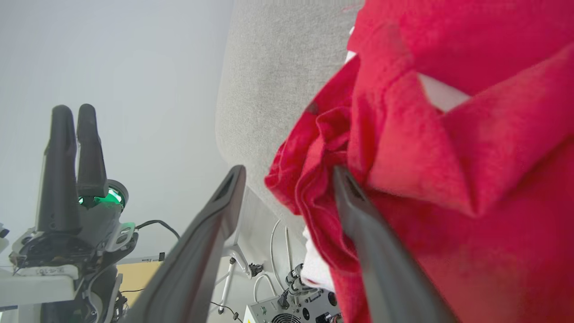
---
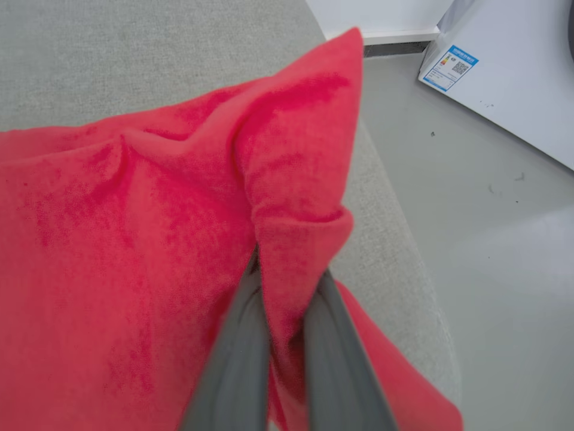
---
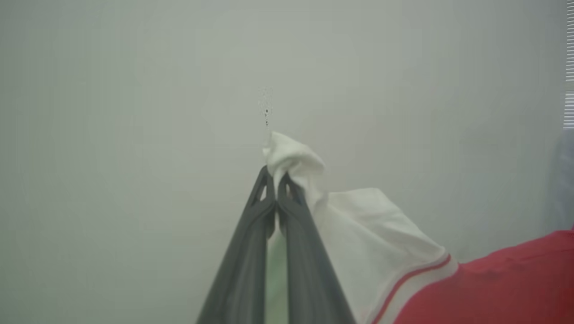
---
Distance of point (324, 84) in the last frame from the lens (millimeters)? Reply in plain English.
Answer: Approximately 470 millimetres.
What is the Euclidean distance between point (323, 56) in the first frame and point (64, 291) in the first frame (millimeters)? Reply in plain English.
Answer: Somewhere around 250 millimetres.
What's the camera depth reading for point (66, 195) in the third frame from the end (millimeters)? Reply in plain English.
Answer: Point (66, 195) in the third frame from the end sits about 142 millimetres away.
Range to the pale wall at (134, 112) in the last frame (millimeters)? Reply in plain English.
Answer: The depth is 406 millimetres.
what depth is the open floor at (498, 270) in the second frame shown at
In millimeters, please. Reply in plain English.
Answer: The open floor at (498, 270) in the second frame shown sits about 569 millimetres away.
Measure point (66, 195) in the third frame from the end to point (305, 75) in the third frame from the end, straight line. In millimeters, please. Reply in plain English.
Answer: Somewhere around 201 millimetres.
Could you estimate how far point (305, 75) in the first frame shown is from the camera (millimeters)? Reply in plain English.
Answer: About 199 millimetres.
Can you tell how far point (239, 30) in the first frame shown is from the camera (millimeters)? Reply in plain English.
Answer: Roughly 358 millimetres from the viewpoint.
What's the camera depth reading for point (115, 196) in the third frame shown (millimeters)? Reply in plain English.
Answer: 398 millimetres from the camera.
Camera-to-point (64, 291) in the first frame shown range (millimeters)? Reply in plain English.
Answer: About 135 millimetres from the camera.
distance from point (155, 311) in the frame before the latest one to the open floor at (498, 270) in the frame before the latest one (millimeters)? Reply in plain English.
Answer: 642 millimetres
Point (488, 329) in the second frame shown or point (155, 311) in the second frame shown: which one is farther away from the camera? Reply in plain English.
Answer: Point (488, 329) in the second frame shown sits farther back.
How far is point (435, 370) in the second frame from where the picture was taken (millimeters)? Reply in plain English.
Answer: About 175 millimetres.
